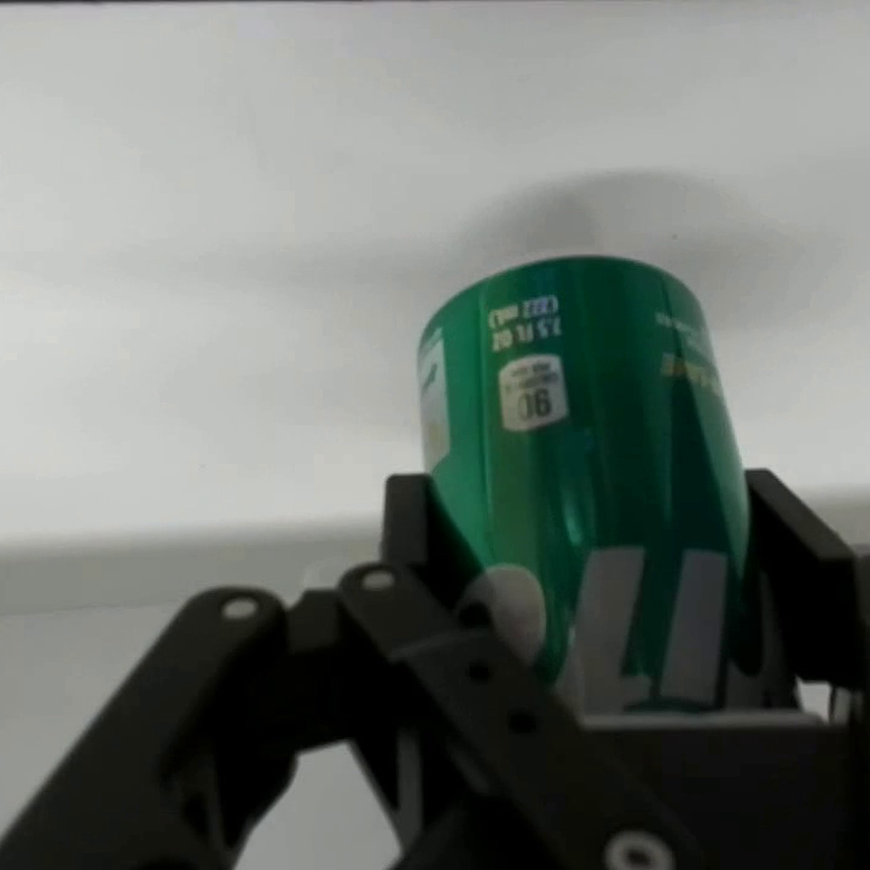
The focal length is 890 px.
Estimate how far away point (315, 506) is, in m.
0.354
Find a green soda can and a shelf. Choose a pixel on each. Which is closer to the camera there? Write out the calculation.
Green soda can: at (586, 485), depth ≈ 13.1 cm
Shelf: at (61, 303), depth ≈ 23.9 cm
Compare the depths: 13.1 < 23.9
Closer to the camera: green soda can
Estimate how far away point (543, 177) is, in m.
0.213
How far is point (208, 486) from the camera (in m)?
0.332
